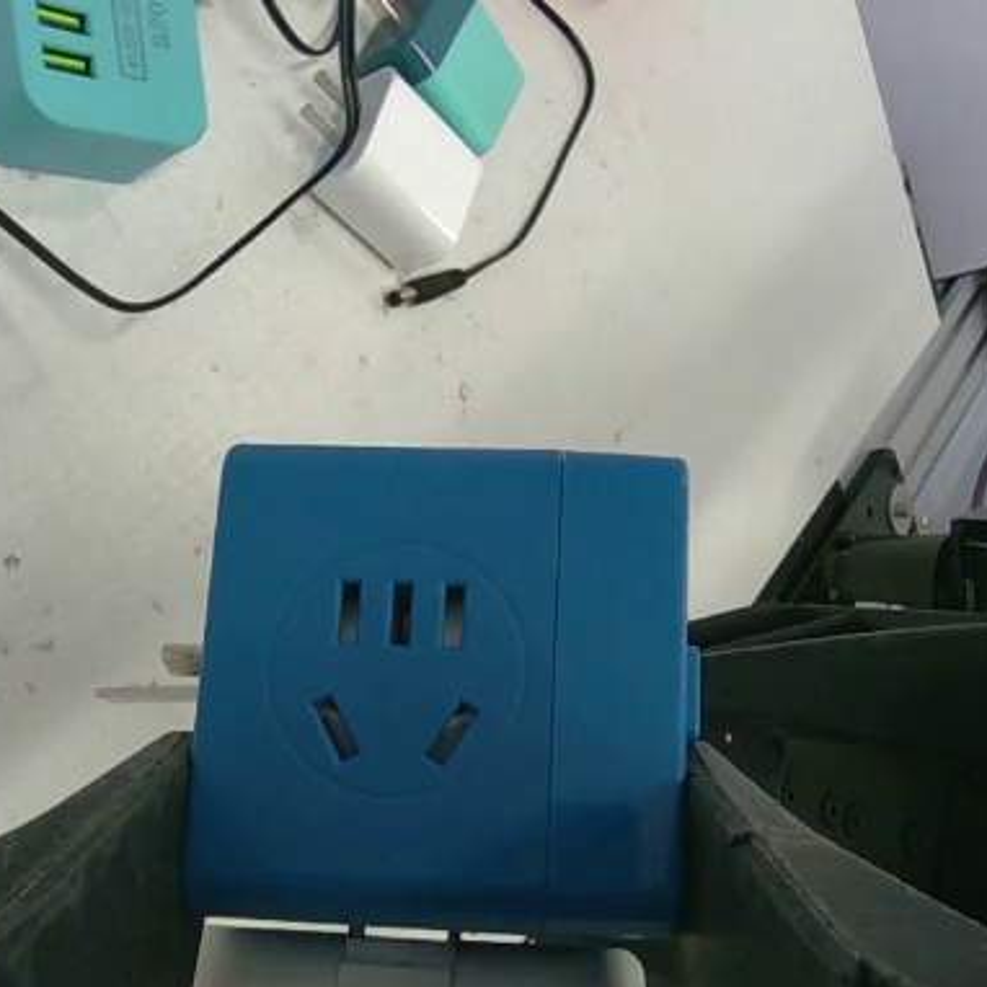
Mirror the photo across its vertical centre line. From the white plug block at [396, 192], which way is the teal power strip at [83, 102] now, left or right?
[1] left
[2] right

2

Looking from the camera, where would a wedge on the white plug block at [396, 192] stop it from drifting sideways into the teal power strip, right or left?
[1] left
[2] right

1

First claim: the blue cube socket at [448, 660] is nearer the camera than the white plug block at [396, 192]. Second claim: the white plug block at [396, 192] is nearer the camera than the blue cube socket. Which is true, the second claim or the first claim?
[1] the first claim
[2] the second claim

1

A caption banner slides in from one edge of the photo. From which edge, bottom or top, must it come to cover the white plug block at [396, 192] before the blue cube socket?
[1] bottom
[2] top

2

